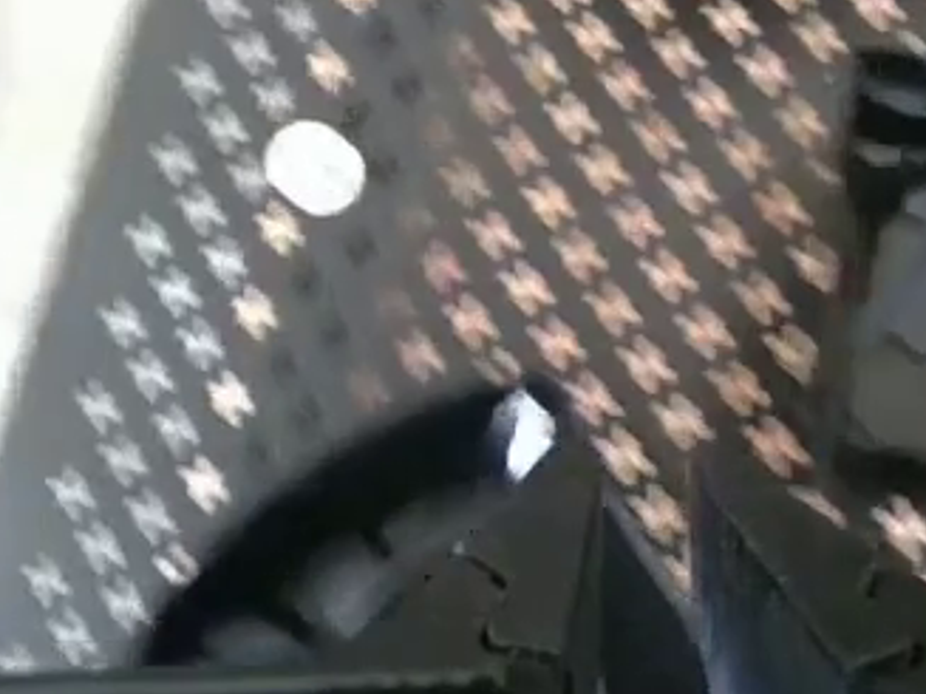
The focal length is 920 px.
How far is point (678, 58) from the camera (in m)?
0.165
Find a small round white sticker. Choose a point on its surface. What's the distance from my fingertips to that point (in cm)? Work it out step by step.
Where the fingertips would meet: at (653, 483), depth ≈ 11.0 cm
Small round white sticker: at (312, 157), depth ≈ 17.0 cm
Ahead = object depth - fingertip depth = 17.0 - 11.0 = 6.0 cm
Right of the fingertips ≈ -5.8 cm
Down from the fingertips ≈ -5.0 cm
Total distance = √(ahead² + right² + down²) = √(6.0² + (-5.8)² + (-5.0)²) = 9.7 cm
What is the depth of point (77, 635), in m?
0.162
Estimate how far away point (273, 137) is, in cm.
17.1
